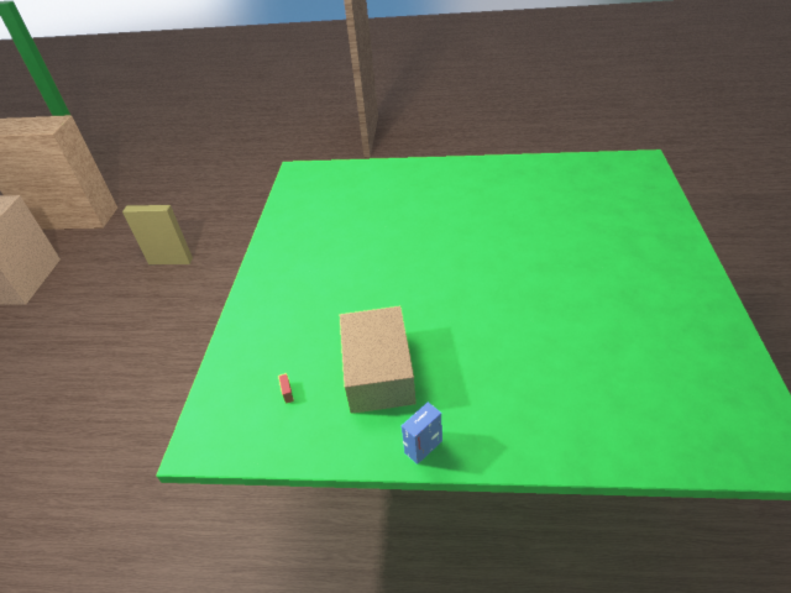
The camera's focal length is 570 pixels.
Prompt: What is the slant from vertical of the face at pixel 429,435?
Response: 0 deg

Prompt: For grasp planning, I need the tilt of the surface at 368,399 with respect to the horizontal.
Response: 90 deg

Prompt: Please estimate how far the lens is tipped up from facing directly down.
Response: 46 deg

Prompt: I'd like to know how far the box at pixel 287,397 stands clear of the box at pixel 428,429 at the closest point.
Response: 26.3 cm

